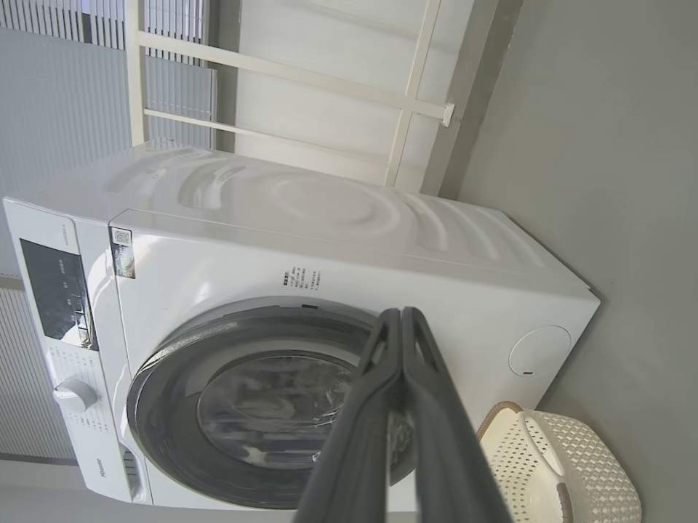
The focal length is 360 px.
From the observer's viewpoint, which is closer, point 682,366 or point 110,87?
point 682,366

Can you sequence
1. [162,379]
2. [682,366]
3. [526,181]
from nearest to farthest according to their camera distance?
1. [682,366]
2. [162,379]
3. [526,181]

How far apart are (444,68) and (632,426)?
1140 millimetres

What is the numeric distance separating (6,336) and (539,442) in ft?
6.062

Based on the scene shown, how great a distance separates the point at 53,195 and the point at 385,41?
97.3 cm

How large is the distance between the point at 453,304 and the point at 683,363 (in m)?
0.286

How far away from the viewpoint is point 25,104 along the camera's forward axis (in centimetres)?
109.6

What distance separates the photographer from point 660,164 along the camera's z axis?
445mm

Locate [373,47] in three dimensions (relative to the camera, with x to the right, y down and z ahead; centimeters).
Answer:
(7.5, -65.4, 107.6)

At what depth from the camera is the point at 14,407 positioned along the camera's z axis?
1.617 m

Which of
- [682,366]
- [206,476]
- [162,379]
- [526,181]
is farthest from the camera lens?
[526,181]

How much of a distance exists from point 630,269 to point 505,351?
22.0 centimetres

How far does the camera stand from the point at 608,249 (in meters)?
0.520

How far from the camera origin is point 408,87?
1.098m

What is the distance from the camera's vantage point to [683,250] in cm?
39.7

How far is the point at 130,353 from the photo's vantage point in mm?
510

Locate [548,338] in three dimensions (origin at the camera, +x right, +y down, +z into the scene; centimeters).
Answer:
(31.0, 12.0, 52.0)

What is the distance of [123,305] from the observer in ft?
1.570

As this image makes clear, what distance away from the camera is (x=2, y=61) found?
104.8cm

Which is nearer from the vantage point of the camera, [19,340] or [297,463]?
[297,463]

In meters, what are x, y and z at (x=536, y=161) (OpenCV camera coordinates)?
(0.425, -0.226, 0.760)

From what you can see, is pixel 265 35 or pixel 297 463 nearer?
pixel 297 463

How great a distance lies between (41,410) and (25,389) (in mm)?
130
